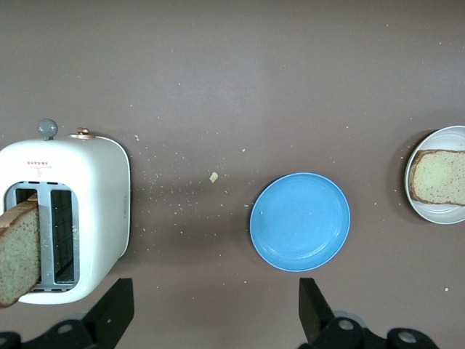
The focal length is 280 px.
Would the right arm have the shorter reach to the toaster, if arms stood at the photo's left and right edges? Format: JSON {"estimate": "no"}
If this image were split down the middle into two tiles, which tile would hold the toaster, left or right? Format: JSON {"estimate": "left"}
